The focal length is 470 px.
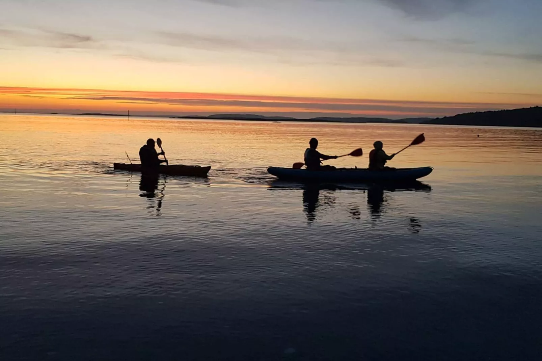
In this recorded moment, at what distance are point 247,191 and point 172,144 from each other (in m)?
31.4

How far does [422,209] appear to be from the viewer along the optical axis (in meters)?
14.8

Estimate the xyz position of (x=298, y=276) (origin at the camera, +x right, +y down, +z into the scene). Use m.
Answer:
(0.47, 1.63, 8.02)

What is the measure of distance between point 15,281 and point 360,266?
5805mm

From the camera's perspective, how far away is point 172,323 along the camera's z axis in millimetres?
6105

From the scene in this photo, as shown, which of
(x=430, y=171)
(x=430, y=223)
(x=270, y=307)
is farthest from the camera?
(x=430, y=171)

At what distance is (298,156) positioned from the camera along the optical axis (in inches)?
1484

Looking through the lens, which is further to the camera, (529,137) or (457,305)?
(529,137)

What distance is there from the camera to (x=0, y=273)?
7691 millimetres

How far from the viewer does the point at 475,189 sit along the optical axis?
1952 cm

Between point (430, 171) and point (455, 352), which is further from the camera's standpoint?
point (430, 171)

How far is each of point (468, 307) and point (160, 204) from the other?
1002cm

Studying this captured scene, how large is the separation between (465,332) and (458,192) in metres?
13.8

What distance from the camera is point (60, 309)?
6.43m

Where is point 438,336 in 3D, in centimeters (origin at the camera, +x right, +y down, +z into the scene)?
(213, 199, 599)

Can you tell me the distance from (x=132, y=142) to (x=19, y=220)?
1505 inches

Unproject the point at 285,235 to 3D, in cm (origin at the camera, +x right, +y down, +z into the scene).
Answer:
(33, 128, 1086)

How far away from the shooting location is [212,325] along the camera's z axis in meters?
6.09

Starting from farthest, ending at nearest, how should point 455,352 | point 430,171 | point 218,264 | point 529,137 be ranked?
1. point 529,137
2. point 430,171
3. point 218,264
4. point 455,352

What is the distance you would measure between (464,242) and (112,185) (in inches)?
533

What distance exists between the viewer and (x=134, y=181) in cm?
2042

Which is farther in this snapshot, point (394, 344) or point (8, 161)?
point (8, 161)

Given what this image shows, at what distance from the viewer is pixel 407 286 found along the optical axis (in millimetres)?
7660
